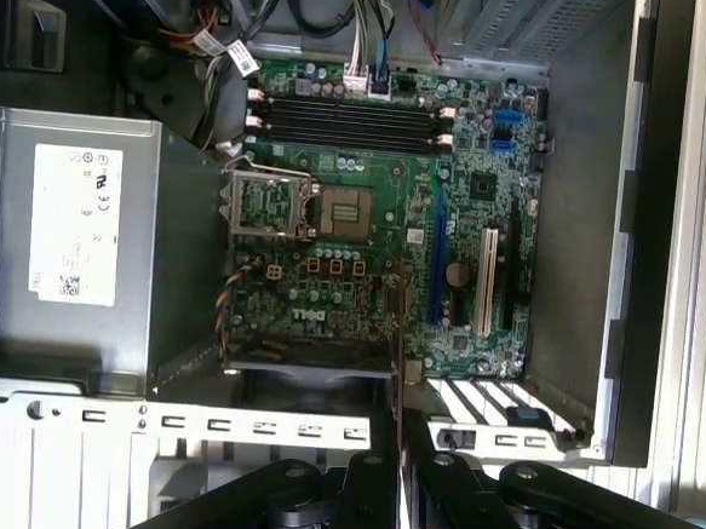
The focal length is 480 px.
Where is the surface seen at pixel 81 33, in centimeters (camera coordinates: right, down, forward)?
(-18.7, -15.9, 33.5)

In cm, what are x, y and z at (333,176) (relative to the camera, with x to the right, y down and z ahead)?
(-1.5, -7.1, 38.6)

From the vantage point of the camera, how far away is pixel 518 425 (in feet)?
0.783

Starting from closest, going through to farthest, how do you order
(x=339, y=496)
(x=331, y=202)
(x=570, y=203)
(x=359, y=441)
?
(x=339, y=496)
(x=359, y=441)
(x=570, y=203)
(x=331, y=202)

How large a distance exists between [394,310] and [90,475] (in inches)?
11.44

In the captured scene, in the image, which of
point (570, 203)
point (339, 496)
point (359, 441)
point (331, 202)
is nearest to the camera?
point (339, 496)

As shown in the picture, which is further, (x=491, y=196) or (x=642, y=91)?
(x=491, y=196)

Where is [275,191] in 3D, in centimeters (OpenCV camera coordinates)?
(-6.1, -5.8, 38.4)

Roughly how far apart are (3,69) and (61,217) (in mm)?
77

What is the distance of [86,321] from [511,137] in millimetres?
323

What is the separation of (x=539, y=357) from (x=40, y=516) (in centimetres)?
43.4

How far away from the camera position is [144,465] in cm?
40.0

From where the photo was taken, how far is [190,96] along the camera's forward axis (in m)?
0.389

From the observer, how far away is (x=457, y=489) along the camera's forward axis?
9.8 centimetres

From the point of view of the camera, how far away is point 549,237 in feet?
1.222

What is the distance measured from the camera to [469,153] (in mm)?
387

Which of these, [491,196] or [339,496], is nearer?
[339,496]

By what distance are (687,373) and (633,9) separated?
0.325 m

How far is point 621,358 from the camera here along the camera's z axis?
9.45 inches

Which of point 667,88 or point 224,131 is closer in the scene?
point 667,88

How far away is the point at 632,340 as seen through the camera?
0.239 m

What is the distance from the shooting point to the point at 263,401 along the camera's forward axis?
244mm

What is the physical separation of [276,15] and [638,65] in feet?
0.908
